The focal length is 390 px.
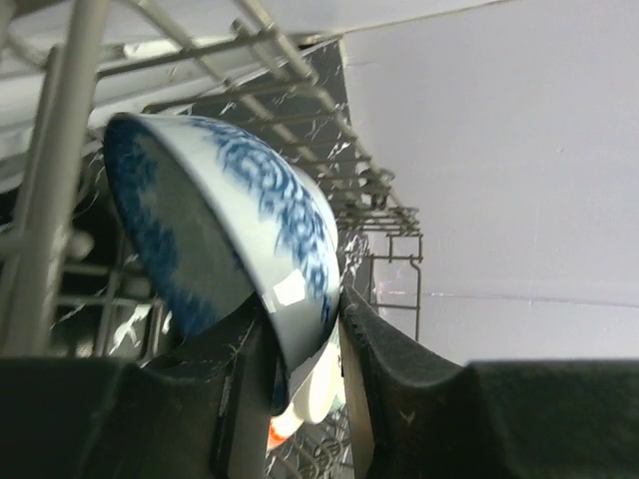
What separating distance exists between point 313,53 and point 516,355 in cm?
57.2

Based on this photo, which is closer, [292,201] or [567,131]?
[292,201]

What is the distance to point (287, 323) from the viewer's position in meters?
0.11

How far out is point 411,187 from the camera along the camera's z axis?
0.56 metres

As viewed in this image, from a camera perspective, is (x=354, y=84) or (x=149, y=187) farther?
(x=354, y=84)

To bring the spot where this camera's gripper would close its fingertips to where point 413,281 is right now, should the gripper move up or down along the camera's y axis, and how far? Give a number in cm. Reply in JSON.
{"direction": "down", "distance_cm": 4.6}

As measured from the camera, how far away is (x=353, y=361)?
3.52 inches

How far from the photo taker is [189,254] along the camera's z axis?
0.604 ft

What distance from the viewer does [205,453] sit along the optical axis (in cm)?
6.0

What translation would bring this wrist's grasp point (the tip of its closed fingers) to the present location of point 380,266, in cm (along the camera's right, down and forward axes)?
(11.5, 2.2, 49.6)

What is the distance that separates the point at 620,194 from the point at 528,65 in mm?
200

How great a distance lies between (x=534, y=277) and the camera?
1.877 feet

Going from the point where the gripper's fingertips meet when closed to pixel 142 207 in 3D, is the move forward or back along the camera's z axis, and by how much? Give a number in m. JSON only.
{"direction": "forward", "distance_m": 0.023}

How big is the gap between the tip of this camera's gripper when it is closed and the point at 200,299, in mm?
64

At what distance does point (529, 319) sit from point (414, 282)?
0.18 m

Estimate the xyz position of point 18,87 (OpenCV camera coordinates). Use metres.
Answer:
(-0.114, -0.060, 0.149)

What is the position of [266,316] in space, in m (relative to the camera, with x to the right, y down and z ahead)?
(-0.013, 0.021, 0.109)

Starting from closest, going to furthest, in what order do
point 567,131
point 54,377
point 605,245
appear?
1. point 54,377
2. point 567,131
3. point 605,245

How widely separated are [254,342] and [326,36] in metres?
0.44

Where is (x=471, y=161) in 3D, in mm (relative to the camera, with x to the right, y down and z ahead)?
(211, -107, 516)

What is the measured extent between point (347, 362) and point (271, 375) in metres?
0.03

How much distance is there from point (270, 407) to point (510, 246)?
53.5cm

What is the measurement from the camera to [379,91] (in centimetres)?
50.7

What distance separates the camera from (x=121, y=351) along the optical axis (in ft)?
0.61

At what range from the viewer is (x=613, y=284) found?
1.768 ft

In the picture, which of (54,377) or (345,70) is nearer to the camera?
(54,377)

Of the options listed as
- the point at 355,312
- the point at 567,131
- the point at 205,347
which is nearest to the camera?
the point at 205,347
